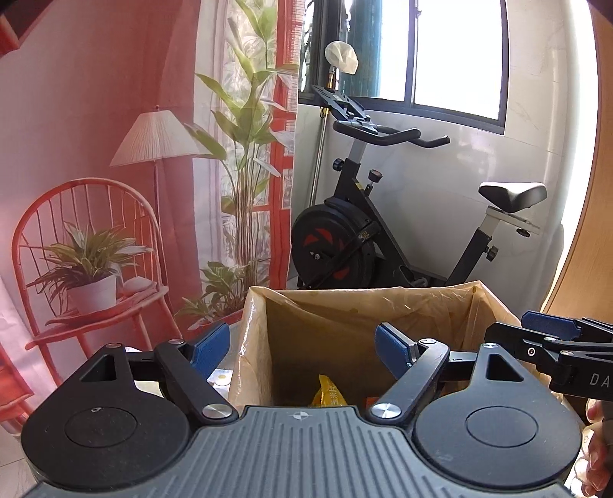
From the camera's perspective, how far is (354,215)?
3.718 feet

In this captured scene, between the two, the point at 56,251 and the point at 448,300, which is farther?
the point at 56,251

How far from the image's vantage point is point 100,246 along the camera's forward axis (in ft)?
1.81

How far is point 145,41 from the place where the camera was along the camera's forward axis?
43.1 centimetres

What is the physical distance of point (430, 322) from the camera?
0.33 meters

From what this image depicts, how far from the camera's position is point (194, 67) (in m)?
0.55

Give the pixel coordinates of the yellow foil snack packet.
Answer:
[328,393]

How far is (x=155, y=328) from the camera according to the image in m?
0.75

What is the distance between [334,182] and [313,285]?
54.7cm

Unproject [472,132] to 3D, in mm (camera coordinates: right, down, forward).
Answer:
(686, -506, 914)

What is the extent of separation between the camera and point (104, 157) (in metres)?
0.49

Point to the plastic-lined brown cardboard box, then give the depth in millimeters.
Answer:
(383,307), 321 millimeters

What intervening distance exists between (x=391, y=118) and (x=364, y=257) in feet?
2.15

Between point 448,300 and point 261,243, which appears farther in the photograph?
point 261,243

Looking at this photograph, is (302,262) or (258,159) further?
(302,262)

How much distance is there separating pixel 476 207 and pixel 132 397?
1233mm

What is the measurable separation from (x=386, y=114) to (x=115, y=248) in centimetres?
120.8

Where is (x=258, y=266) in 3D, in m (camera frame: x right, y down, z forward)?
(-0.149, 0.026, 0.997)

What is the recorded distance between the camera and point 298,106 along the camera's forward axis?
1.25 metres
